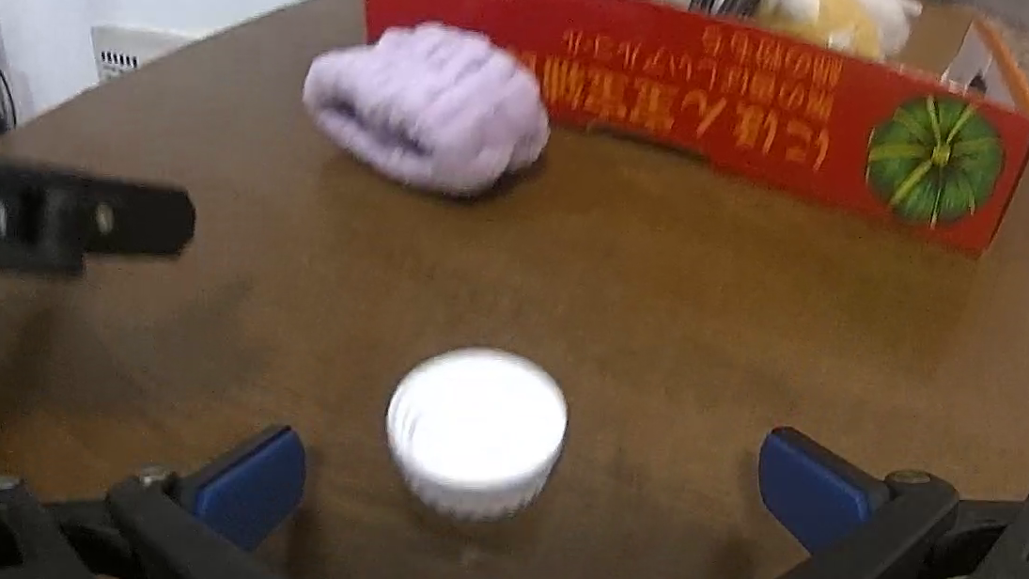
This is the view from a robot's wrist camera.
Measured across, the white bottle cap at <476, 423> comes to 4 centimeters.
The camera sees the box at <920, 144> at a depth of 25 centimeters.
